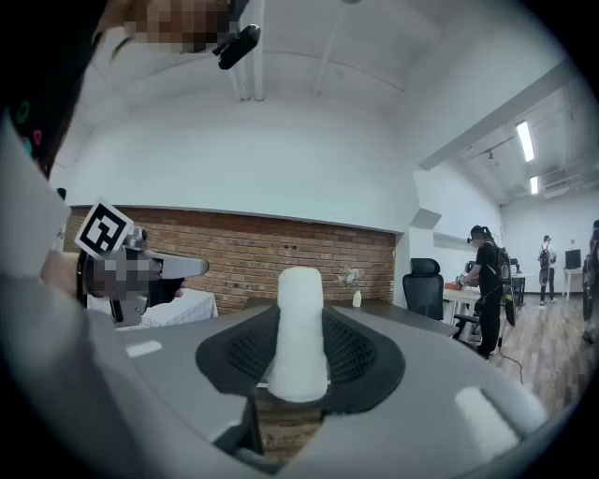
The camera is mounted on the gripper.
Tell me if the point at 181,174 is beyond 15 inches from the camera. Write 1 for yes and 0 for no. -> 1
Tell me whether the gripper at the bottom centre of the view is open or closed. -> Partly open, around a white object
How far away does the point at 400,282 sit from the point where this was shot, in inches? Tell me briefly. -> The camera depth at the point at 400,282 is 45.4 inches.
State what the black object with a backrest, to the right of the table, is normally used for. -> Sitting on
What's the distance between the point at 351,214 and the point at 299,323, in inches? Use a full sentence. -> distance from the point at 351,214 to the point at 299,323 is roughly 41.4 inches
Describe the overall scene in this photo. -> A fisheye view shows a gripper over a grey surface, with a white, rounded upright object between its black textured fingers. Behind it are a brick lower wall, a pale upper wall and a small vase of flowers. On the right, people wearing dark gear stand in a bright room with a wood-look floor, and another hand-held device with a square black-and-white marker is on the left.
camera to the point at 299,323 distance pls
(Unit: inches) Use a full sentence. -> The camera's distance to the point at 299,323 comes out to 3.9 inches.
